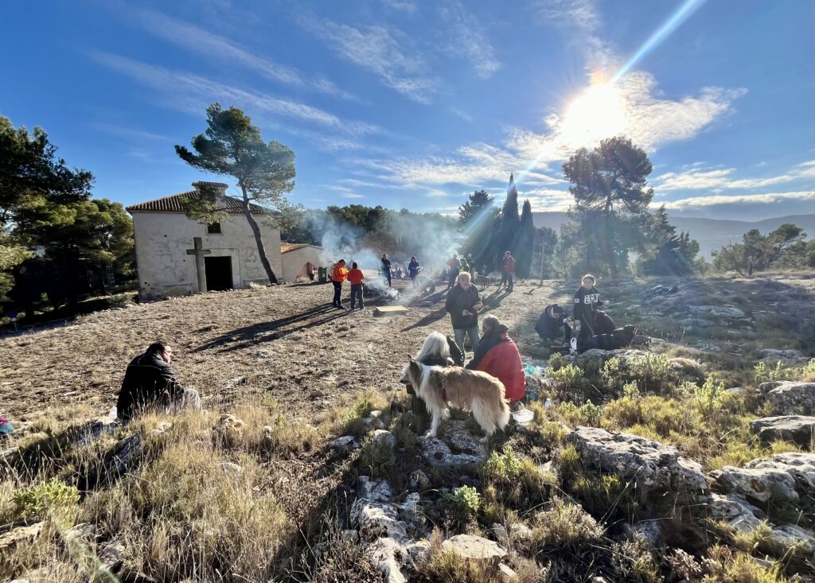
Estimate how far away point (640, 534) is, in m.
2.230
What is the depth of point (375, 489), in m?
2.773
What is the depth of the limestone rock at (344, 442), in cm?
351.7
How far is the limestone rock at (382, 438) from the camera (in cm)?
352.9
